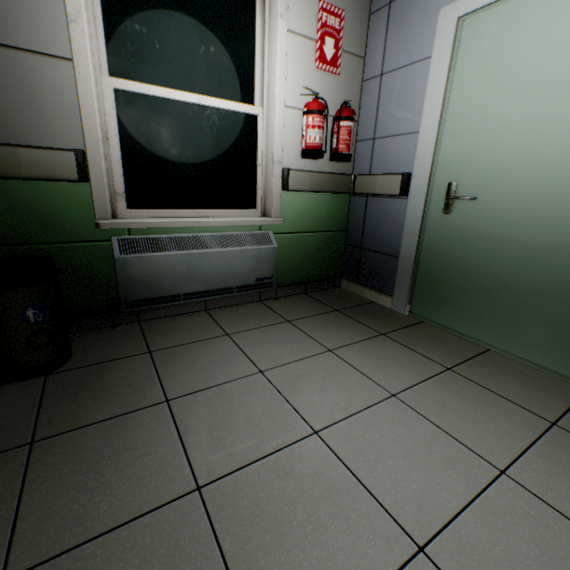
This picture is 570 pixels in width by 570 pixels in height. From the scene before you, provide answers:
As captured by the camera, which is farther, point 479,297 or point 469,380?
point 479,297

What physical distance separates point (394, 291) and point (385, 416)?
1452 millimetres

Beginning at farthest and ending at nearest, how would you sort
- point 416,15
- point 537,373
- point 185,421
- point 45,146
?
1. point 416,15
2. point 537,373
3. point 45,146
4. point 185,421

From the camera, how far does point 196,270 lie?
7.23ft

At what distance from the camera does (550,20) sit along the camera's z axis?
5.15 feet

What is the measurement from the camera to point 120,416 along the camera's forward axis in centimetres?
131

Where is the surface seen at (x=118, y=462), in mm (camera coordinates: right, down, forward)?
(-609, 650, 1096)

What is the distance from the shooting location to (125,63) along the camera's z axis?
1.89m

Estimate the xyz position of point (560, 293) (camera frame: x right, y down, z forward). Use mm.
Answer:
(1550, 49, 1682)

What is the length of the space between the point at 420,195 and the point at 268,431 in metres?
2.01

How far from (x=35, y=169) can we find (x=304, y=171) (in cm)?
181

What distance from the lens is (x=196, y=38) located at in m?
2.05

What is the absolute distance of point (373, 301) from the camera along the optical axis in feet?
9.33

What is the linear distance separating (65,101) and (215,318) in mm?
1603

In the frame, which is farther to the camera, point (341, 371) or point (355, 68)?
point (355, 68)

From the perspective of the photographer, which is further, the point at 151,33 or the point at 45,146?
the point at 151,33

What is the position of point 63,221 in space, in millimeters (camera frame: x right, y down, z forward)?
(-1350, -391, 1813)

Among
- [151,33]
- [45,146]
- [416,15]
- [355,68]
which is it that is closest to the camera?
[45,146]

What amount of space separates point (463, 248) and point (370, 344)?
0.94 m

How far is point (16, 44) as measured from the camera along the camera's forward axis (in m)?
1.51

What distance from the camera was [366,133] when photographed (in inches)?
106

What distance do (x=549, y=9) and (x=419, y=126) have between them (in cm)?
83

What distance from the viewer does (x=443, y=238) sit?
2.20 m
